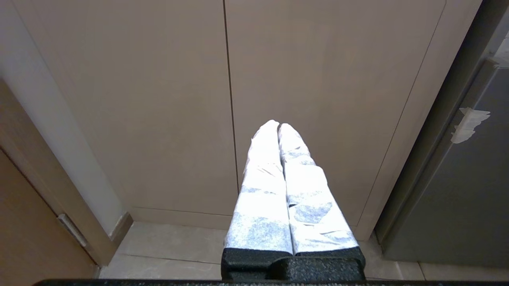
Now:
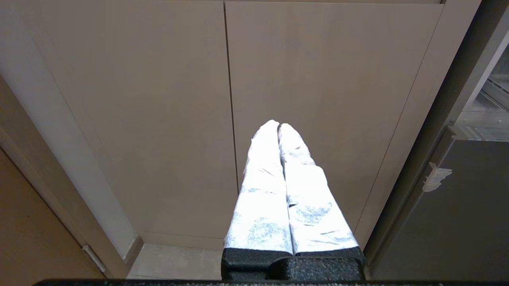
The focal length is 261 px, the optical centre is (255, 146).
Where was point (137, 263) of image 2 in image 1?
[126, 241]
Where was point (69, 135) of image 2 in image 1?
[41, 82]
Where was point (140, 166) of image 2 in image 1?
[125, 125]
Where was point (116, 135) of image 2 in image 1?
[96, 85]
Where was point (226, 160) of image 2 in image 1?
[222, 114]
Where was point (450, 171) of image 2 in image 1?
[488, 113]
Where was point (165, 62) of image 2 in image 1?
out of view
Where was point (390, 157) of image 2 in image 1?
[412, 105]
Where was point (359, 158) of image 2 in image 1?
[375, 107]
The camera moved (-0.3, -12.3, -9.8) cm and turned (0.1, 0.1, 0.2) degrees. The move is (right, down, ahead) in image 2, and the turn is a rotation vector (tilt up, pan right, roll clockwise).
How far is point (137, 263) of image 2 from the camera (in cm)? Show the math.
In image 1: (126, 241)
Lens distortion: small
Corrected for the turn = (126, 241) rotated by (-0.1, -0.1, -0.2) degrees = (126, 242)
Parallax in y = 242 − 263 = -21 px
Pixels from centre = 242 − 146 = 96 px
Depth = (focal length × move down − pixels from centre × move ahead) ÷ parallax = (261 × (-12.3) − 96 × (-9.8)) ÷ (-21) = (-3210.3 − (-940.8)) ÷ (-21) = -2269.5 ÷ (-21) = 108.1 cm
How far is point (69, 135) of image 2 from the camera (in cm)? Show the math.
In image 1: (41, 82)
Lens distortion: small
Corrected for the turn = (41, 82) rotated by (-0.1, -0.1, -0.2) degrees = (40, 83)
Parallax in y = 83 − 135 = -52 px
Pixels from centre = 83 − 146 = -63 px
Depth = (focal length × move down − pixels from centre × move ahead) ÷ parallax = (261 × (-12.3) − (-63) × (-9.8)) ÷ (-52) = (-3210.3 − 617.4) ÷ (-52) = -3827.7 ÷ (-52) = 73.6 cm
